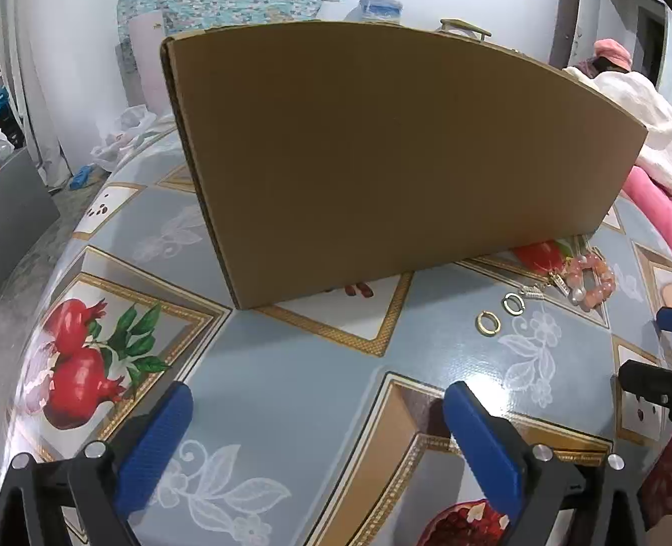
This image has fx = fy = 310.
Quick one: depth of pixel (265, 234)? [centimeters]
It's 11cm away.
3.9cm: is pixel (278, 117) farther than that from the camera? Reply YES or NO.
YES.
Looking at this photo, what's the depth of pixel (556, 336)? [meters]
Close to 0.13m.
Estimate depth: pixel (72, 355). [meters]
That's 0.11m.
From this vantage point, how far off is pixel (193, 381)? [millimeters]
Close to 109mm.
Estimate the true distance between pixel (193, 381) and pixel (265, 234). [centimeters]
7cm
